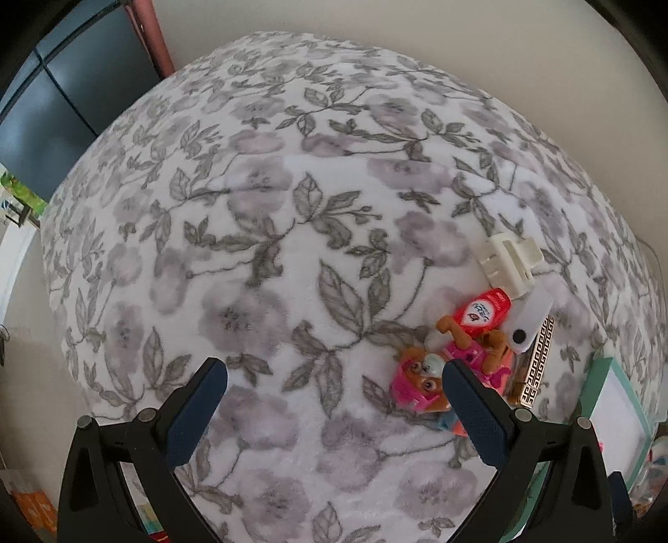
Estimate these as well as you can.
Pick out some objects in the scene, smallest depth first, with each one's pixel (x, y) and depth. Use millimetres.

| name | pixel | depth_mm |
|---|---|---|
| gold patterned lighter | [525, 386] | 147 |
| red plastic bottle | [485, 313] | 160 |

